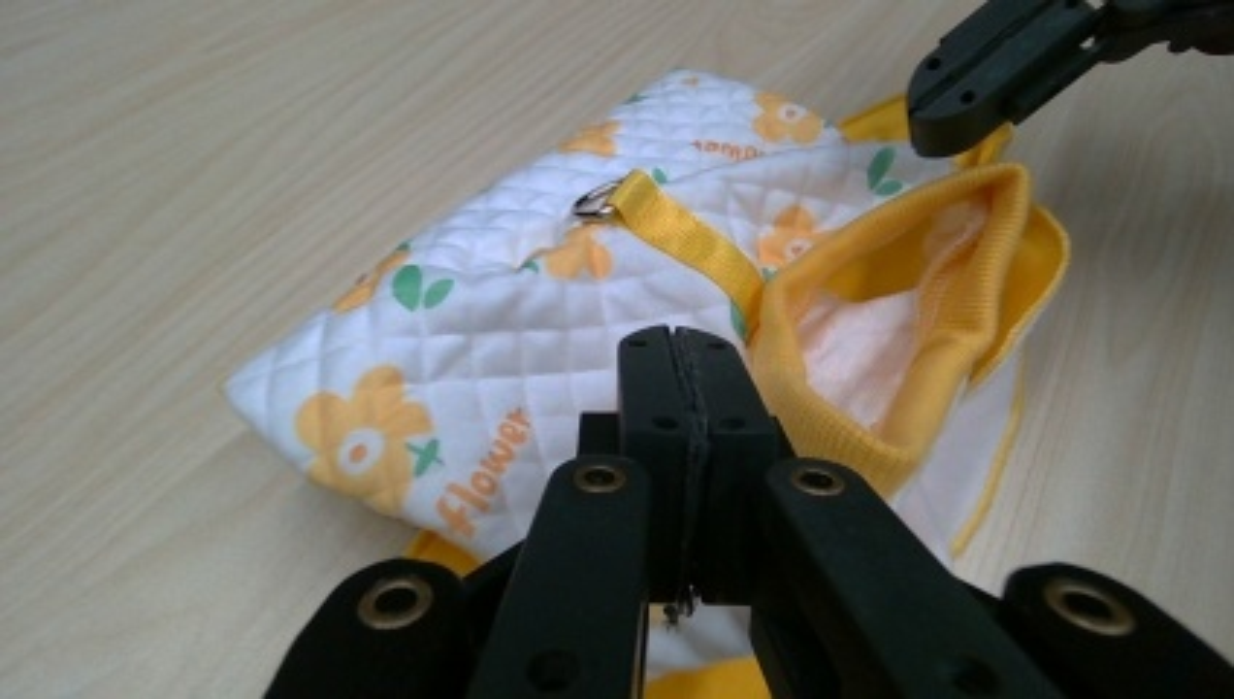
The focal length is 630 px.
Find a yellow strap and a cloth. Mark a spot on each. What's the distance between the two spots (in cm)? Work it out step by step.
Yellow strap: pixel (656, 219), depth ≈ 16.5 cm
Cloth: pixel (429, 438), depth ≈ 13.9 cm
Offset across the image ≈ 7.4 cm
Depth offset = 16.5 - 13.9 = 2.6 cm
Distance = √(offset across the image² + depth offset²) = √(7.4² + 2.6²) = 7.8 cm
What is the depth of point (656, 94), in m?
0.227
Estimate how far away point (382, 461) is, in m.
0.137
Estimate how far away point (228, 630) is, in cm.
14.6
